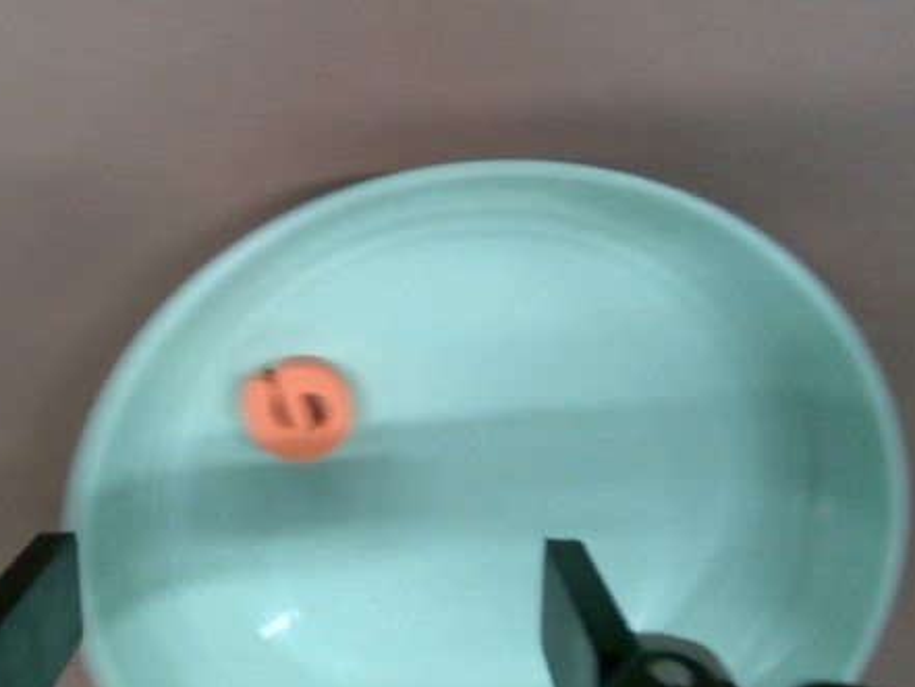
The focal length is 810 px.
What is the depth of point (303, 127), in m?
0.189
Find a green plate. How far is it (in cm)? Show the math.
Location: (588, 358)
Edges: (68, 516), (891, 409)
Span in the image = √((891 - 68)² + (516 - 409)²) = 830 px
Physical span ≈ 18.9 cm
Distance = focal length × physical span / span in the image = 810 × 18.9 / 830 = 18.4 cm
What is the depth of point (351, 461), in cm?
20.6
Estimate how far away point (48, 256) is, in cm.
19.5
